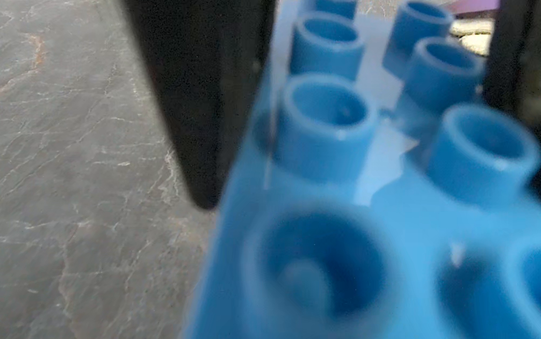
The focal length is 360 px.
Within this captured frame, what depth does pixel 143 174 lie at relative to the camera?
196 mm

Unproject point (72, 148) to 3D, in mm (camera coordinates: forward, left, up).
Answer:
(218, 106, 11)

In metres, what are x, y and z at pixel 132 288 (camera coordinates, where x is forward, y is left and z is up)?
(0.149, 0.052, -0.043)

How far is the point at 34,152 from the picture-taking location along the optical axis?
8.60 inches

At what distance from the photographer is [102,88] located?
0.264m

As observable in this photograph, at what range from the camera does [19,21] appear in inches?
14.32

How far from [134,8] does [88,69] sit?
0.901 ft

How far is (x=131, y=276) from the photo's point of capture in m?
0.153

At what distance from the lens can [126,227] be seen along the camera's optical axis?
0.172 meters

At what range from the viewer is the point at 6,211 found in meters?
0.188

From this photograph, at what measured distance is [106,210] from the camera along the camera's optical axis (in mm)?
181

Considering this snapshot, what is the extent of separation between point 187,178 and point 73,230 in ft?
0.454

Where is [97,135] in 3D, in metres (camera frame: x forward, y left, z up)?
(0.224, 0.096, 0.018)

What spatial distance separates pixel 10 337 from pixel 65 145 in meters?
0.106

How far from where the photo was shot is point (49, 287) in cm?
15.5

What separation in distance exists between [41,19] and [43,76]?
11.4cm
